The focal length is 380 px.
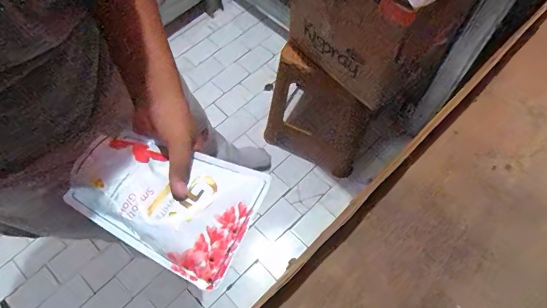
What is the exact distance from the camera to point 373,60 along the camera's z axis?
0.86m

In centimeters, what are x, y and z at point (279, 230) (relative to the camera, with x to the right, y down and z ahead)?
(2.1, 26.9, 131.7)

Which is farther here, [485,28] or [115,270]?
[115,270]

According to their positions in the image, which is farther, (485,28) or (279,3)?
(279,3)

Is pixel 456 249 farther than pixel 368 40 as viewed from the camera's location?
No

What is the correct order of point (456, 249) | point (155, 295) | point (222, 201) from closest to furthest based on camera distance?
point (222, 201) → point (456, 249) → point (155, 295)

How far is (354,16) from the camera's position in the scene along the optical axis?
81.2 cm

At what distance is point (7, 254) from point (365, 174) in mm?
1250

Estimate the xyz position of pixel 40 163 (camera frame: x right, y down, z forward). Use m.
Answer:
(-0.335, 0.013, 0.538)

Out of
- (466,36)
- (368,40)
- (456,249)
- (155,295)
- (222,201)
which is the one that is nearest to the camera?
(222,201)

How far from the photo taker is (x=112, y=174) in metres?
0.40

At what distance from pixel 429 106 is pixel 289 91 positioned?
0.46 m

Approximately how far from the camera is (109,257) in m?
1.23

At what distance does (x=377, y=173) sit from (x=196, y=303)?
0.76m

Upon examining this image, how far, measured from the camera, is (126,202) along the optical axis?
1.271 feet

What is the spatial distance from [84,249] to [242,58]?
3.173 ft

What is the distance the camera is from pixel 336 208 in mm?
1345

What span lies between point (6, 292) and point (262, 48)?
4.223 ft

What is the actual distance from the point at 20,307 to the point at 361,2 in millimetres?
1321

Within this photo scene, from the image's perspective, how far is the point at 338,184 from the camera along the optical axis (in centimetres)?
140.2

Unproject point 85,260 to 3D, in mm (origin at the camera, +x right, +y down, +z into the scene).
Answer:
(-614, 347, 1226)

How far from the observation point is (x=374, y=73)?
2.985ft

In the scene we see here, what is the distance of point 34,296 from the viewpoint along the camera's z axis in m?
1.19
